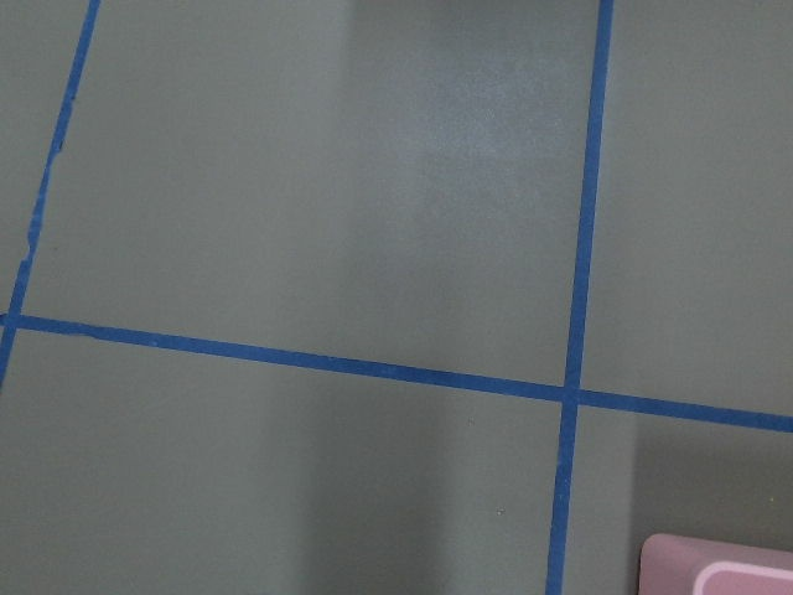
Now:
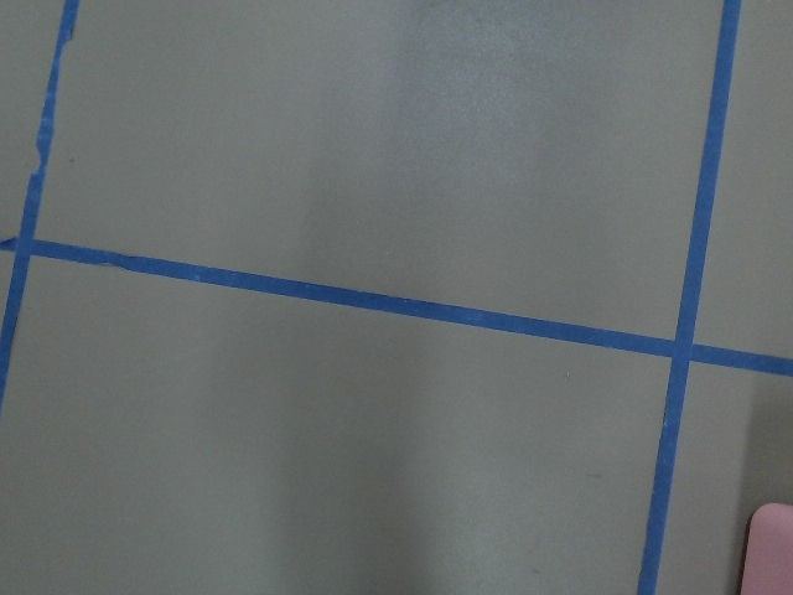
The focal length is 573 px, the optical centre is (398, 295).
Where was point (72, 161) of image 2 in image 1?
[56, 249]
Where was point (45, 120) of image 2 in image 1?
[35, 217]
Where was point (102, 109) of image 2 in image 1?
[82, 206]
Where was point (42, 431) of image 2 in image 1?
[18, 482]
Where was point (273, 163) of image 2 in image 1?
[220, 245]
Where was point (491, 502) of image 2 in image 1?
[407, 538]
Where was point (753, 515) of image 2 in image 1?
[643, 545]
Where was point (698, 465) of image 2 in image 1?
[590, 499]
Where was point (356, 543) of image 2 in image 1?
[287, 579]
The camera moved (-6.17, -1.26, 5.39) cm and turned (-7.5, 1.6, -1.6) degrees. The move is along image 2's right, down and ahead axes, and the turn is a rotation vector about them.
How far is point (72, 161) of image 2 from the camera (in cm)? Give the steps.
In image 1: (56, 249)
Lens distortion: small
Without the rotation = (56, 249) rotated by (7.5, -1.6, 1.6) degrees = (29, 161)
Shift in x = 29 - 72 = -43 px
Pixels from centre = 29 - 398 = -369 px
Depth = (focal length · move right - pixels from centre · move ahead) / shift = (573 · (-6.17) - (-369) · 5.39) / (-43) = (-3535.41 - (-1988.91)) / (-43) = -1546.5 / (-43) = 36.0 cm
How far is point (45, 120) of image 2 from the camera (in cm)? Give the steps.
In image 1: (35, 217)
Lens distortion: small
Without the rotation = (35, 217) rotated by (7.5, -1.6, 1.6) degrees = (5, 126)
Shift in x = 5 - 45 = -40 px
Pixels from centre = 5 - 398 = -393 px
Depth = (focal length · move right - pixels from centre · move ahead) / shift = (573 · (-6.17) - (-393) · 5.39) / (-40) = (-3535.41 - (-2118.27)) / (-40) = -1417.14 / (-40) = 35.4 cm
